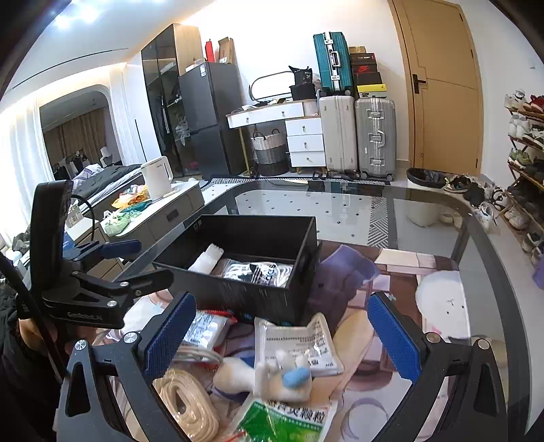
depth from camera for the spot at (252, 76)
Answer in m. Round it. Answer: approximately 1.92 m
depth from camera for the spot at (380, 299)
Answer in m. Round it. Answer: approximately 0.10 m
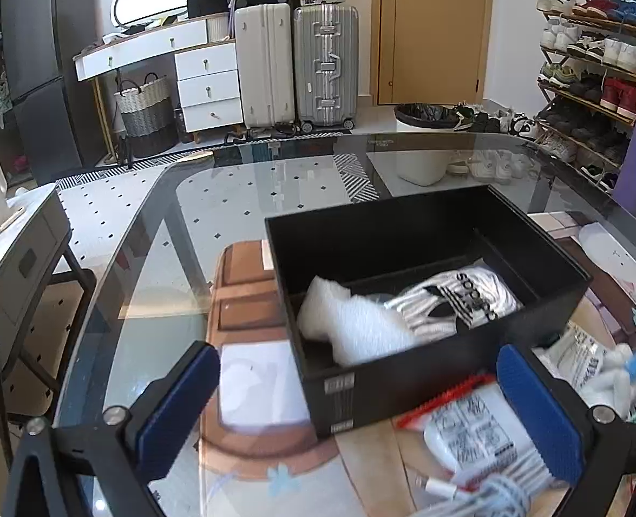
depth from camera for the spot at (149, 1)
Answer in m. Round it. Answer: approximately 1.43 m
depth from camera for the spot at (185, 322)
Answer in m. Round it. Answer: approximately 0.25 m
